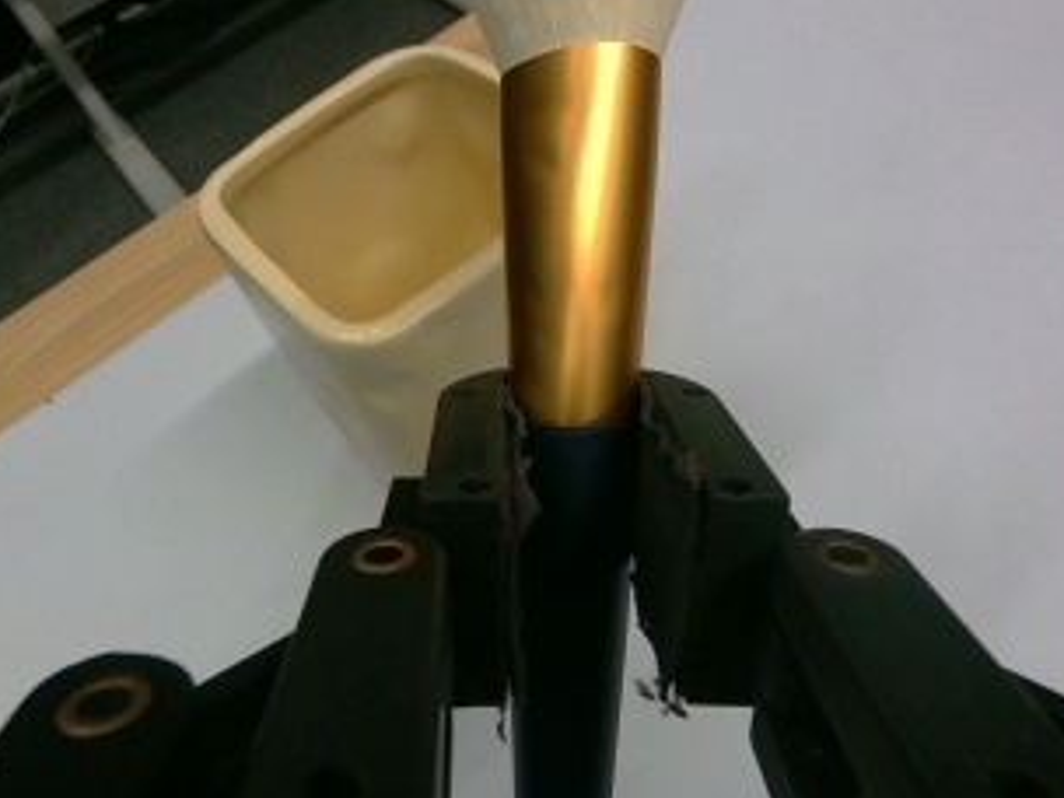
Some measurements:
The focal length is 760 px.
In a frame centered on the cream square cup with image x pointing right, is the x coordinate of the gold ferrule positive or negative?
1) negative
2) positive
2) positive
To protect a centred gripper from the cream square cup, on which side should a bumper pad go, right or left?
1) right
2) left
2) left
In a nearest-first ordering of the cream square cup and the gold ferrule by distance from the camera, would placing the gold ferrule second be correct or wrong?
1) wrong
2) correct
1) wrong
